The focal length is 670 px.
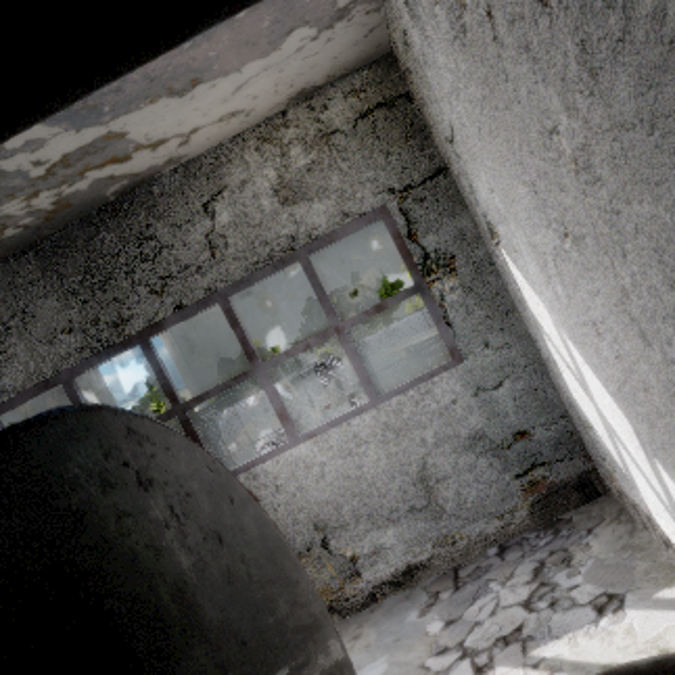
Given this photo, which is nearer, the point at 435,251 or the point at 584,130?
the point at 584,130

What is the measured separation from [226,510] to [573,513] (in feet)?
21.7

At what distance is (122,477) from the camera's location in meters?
3.17

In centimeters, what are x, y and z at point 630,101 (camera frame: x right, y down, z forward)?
(122, -98, 271)

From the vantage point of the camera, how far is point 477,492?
9373 millimetres

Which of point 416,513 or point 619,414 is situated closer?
point 619,414

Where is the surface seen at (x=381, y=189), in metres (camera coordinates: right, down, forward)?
(0.65, -2.06, 9.47)

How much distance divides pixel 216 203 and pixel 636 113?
7.73 meters

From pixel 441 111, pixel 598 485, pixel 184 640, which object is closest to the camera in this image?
pixel 184 640

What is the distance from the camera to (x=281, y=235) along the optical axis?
969cm

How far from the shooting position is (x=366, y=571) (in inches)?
379

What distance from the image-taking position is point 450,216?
9335mm

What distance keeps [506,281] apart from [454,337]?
42.5 inches

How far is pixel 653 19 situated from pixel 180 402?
8.70m

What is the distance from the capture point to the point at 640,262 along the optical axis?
347 cm

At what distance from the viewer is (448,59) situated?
5.91 meters

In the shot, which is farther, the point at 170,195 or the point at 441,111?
the point at 170,195

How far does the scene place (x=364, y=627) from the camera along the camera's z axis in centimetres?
900

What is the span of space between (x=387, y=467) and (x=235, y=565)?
19.6 ft

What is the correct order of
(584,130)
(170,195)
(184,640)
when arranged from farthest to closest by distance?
(170,195) → (584,130) → (184,640)

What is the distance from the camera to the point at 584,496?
9156mm

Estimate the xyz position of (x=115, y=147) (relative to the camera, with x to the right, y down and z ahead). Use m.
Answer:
(-2.61, -2.26, 8.50)

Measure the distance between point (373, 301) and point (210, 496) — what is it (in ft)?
143
